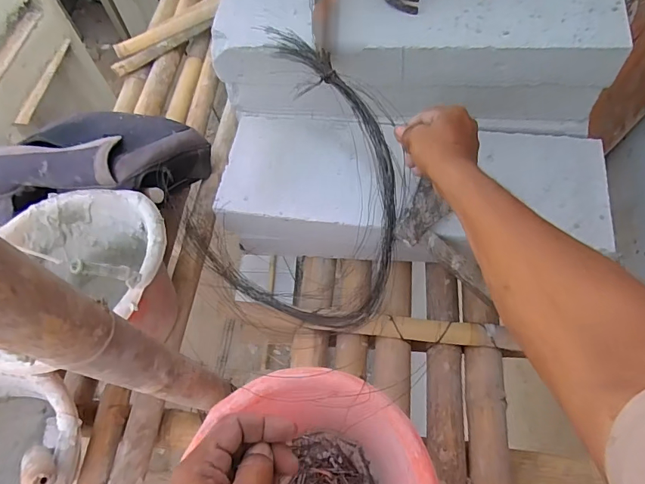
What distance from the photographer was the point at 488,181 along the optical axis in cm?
42.3

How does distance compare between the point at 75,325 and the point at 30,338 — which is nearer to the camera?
the point at 30,338

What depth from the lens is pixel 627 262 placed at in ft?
2.541

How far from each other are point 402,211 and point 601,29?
1.147ft

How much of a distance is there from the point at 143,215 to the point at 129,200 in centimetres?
3.9

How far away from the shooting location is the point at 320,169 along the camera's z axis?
2.343ft

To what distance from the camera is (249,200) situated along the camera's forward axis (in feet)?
2.294

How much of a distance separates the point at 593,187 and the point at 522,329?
392 millimetres

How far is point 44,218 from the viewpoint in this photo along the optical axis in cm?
70.0

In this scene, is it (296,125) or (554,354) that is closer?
(554,354)

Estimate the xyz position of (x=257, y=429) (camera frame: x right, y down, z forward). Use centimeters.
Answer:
(-4.9, 14.1, 32.5)

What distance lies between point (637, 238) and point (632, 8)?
431mm

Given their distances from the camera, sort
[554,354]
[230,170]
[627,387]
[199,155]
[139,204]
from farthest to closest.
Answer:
[199,155] > [230,170] > [139,204] > [554,354] > [627,387]

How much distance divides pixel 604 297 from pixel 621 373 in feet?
0.169

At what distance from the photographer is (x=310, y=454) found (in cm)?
64.7

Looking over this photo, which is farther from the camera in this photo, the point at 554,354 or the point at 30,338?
the point at 554,354

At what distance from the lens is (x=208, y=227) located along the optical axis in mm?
874

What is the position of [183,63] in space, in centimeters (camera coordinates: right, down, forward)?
(-35.4, -45.2, 109.9)

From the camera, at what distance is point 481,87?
2.135 ft

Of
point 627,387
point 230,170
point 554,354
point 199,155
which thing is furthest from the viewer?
point 199,155

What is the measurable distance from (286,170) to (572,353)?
52.0 cm

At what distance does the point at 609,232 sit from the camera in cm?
59.8

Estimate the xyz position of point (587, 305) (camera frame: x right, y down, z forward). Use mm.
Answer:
(189, 45, 305)
